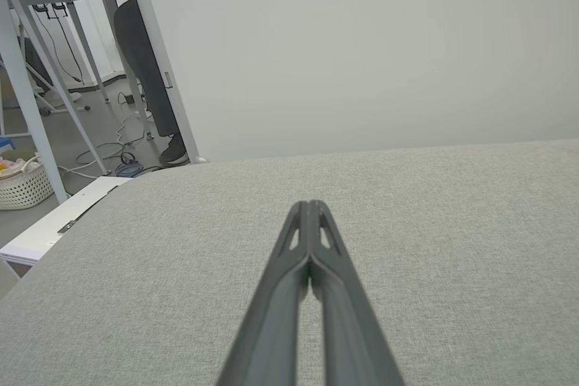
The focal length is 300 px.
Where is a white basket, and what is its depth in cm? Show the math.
Pixel: (16, 193)
Edge pixels: (6, 178), (21, 208)
Size in pixels = √((21 − 6)² + (208 − 178)²) = 34 px
Physical size ≈ 12.7 cm
Depth = focal length × physical size ÷ size in pixels = 300 × 12.7 ÷ 34 = 112.1 cm
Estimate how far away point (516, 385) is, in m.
0.185
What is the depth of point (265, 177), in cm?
42.7
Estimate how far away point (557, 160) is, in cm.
38.8
